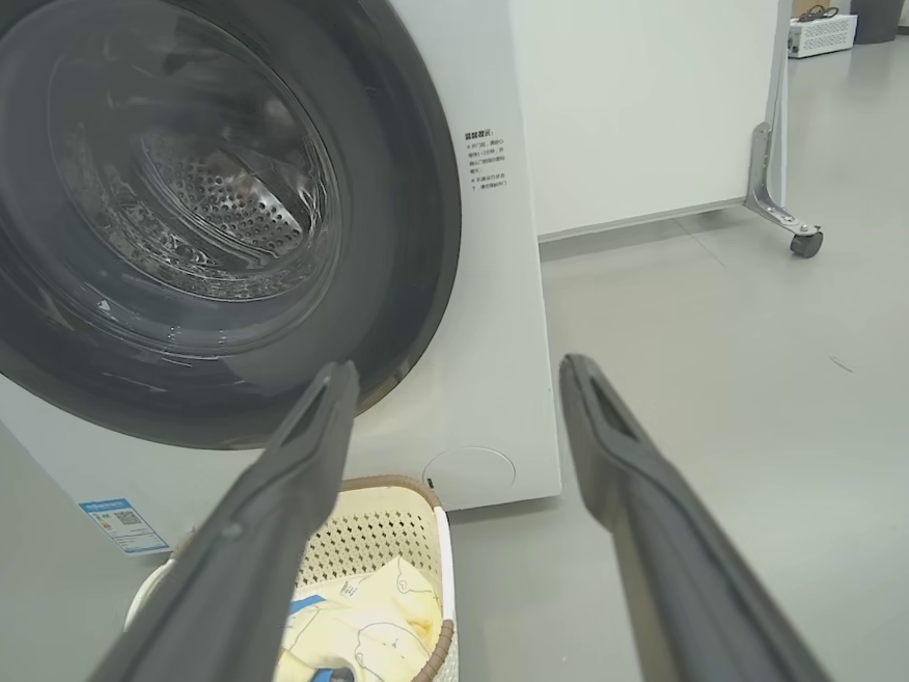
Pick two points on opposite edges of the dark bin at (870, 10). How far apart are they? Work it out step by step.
Physical size ≈ 26.4 cm
Edges: (850, 12), (902, 7)
Size in the image = √((902 − 850)² + (12 − 7)²) = 52 px
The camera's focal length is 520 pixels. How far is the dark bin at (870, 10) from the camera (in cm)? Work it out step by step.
Depth = focal length × physical size / size in the image = 520 × 26.4 / 52 = 264.0 cm
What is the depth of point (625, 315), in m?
0.973
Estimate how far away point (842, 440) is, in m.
0.653
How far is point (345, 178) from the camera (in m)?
0.403
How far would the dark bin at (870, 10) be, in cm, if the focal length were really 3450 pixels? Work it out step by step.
Depth = focal length × physical size / size in the image = 3450 × 26.4 / 52 = 1751.5 cm
